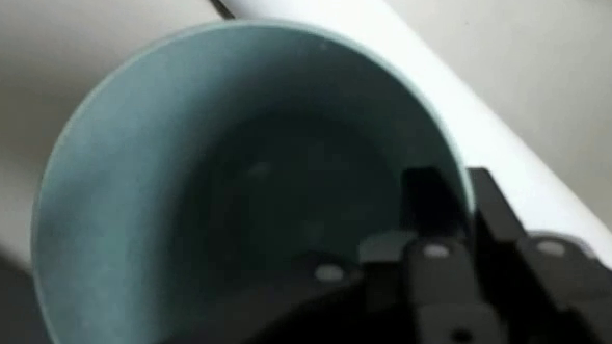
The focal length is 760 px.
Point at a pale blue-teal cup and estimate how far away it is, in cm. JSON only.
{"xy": [236, 148], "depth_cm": 22.6}
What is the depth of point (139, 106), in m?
0.176
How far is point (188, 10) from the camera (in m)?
0.282
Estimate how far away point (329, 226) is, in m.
0.236
